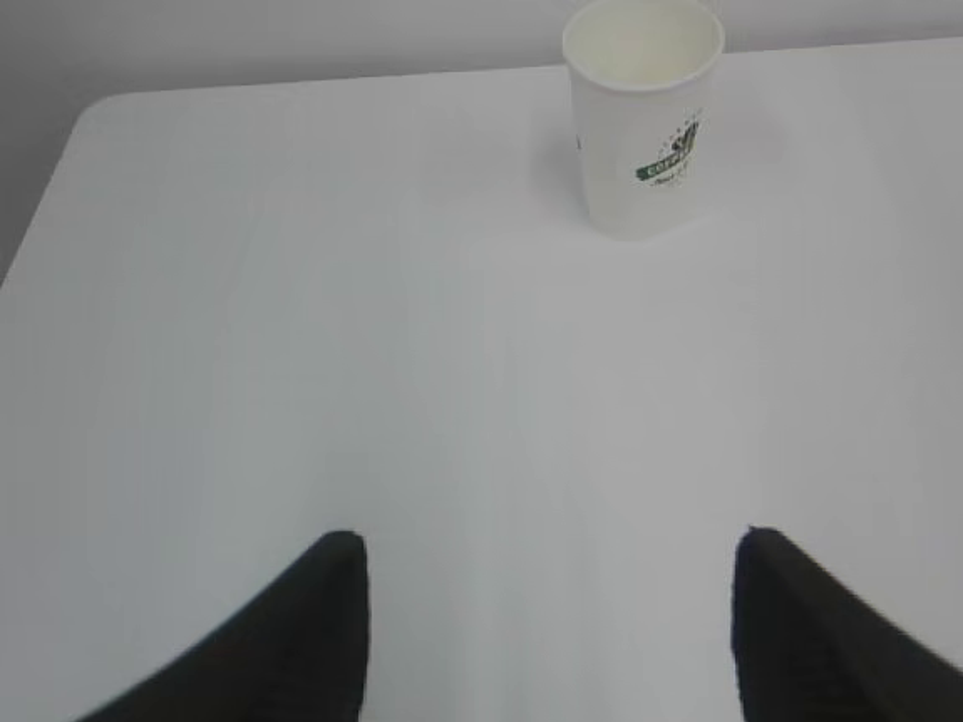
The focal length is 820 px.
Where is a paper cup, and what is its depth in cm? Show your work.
Position in the image: (645, 114)
Edges: (573, 119), (704, 119)
Size in the image = 704 - 573 = 131 px
Real size ~ 7.2 cm
Distance = focal length * real size / size in the image = 820 * 7.2 / 131 = 45.1 cm
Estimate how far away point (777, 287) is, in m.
0.48
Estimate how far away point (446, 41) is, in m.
0.64
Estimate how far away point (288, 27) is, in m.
0.62
